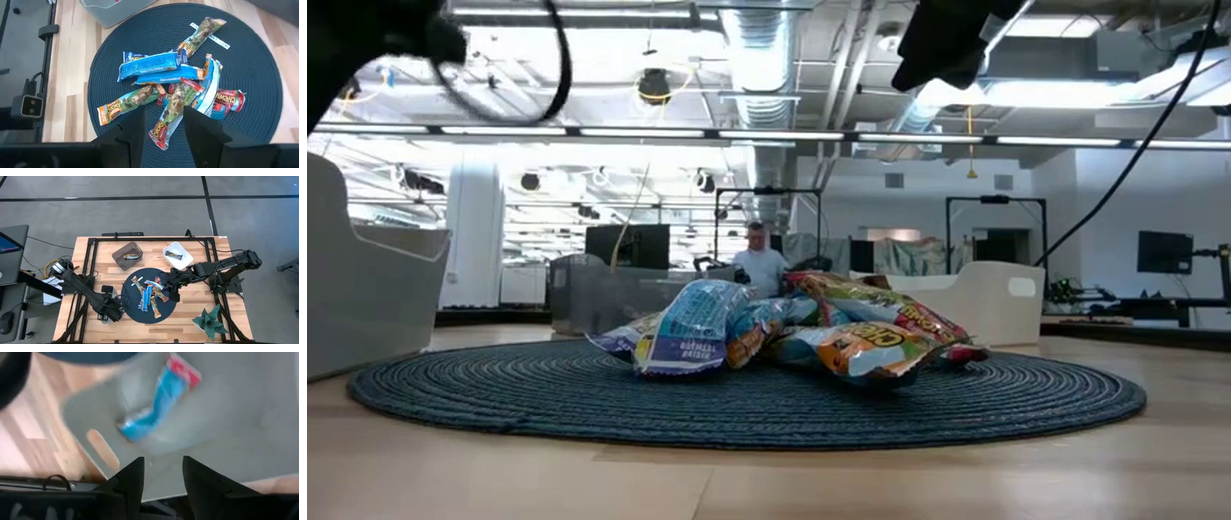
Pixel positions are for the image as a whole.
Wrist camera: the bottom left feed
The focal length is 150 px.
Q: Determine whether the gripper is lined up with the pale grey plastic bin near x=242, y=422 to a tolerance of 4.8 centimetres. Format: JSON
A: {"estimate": false}
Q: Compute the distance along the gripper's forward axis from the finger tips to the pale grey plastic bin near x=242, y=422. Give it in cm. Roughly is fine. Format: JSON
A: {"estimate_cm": 8}
